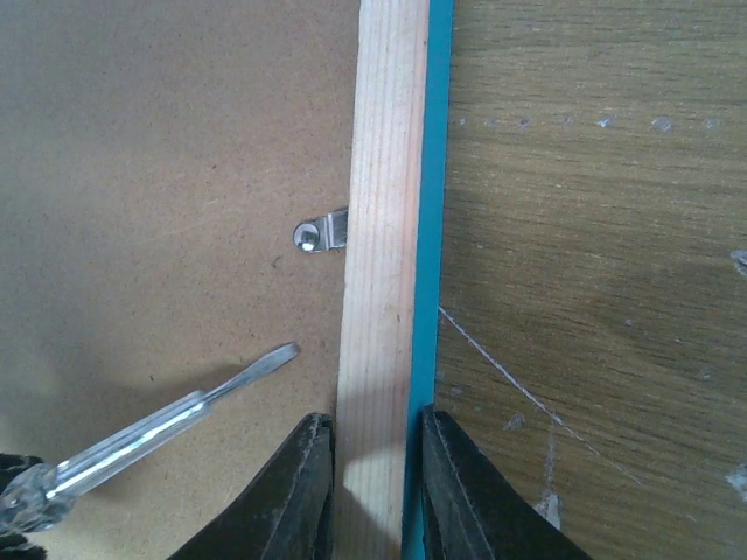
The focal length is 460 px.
To slide the small metal clip seen at (320, 233) away from the screwdriver seen at (40, 496), which way do I push it, right or left, from the camera's view?

Right

Assuming the lens faces south, is the small metal clip seen at (320, 233) west or east of the screwdriver seen at (40, 496)?

West

Picture a shutter sliding down over the image from the top. Which gets covered first: the screwdriver seen at (40, 496) or the small metal clip seen at (320, 233)?

The small metal clip

